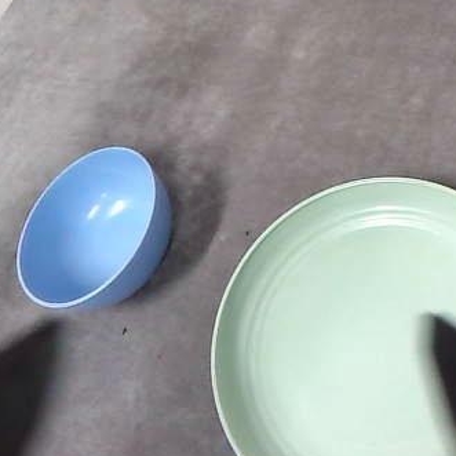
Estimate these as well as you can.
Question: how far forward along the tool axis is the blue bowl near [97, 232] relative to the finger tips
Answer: roughly 37.0 centimeters

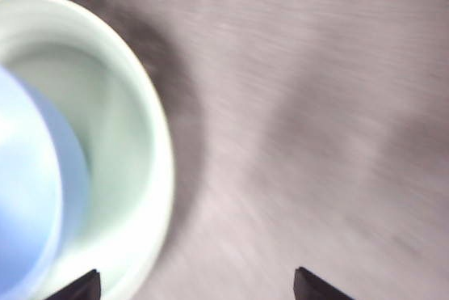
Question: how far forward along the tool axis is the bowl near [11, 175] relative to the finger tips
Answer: roughly 10.9 centimeters

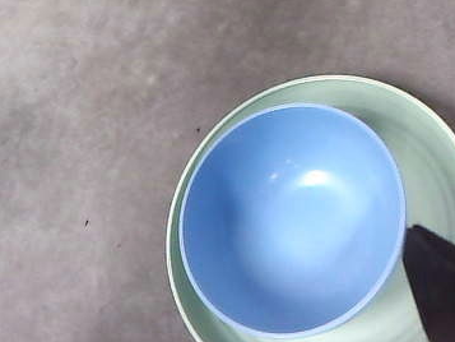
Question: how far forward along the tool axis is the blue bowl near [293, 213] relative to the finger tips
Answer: roughly 22.6 centimeters

